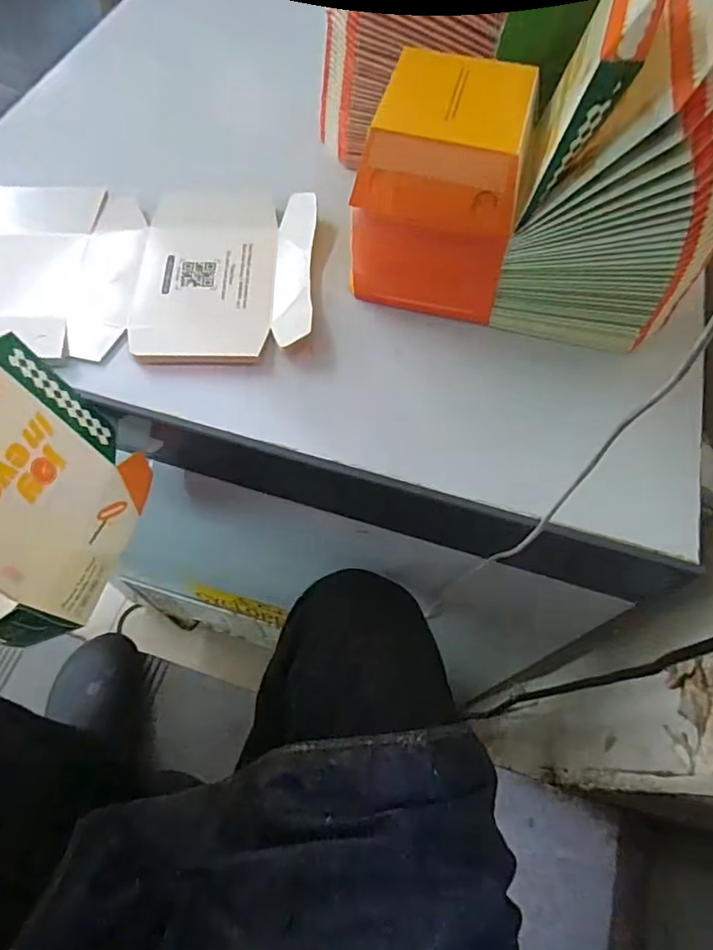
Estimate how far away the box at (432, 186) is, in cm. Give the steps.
Edge pixels: (461, 55), (413, 311)
Real size ≈ 18.3 cm
Size in pixels = √((461 - 413)² + (311 - 55)²) = 260 px
Focal length ≈ 570 px
Depth = focal length · real size / size in pixels = 570 · 18.3 / 260 = 40.1 cm
